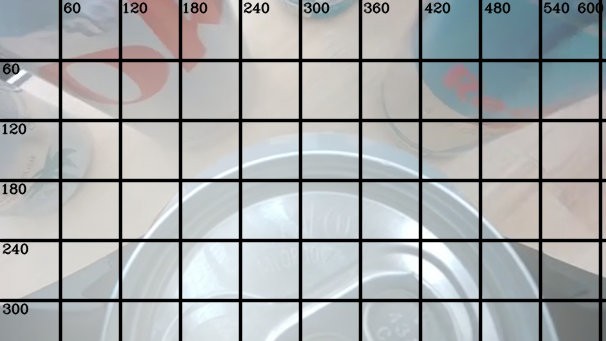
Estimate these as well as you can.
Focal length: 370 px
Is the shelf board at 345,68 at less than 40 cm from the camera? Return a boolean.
true
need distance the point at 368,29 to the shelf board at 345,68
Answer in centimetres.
2.4
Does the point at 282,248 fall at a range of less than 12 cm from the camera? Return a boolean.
true
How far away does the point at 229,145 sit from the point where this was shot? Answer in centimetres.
17.8
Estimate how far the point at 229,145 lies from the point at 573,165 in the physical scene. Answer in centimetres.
19.5
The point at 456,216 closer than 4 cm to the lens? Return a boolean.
false
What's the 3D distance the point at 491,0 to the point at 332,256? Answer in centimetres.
5.9
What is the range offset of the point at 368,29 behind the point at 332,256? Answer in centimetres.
12.2
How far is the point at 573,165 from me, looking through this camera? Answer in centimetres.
21.4
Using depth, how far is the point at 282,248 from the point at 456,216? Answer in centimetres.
3.2
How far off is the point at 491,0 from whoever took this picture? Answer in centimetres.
7.4
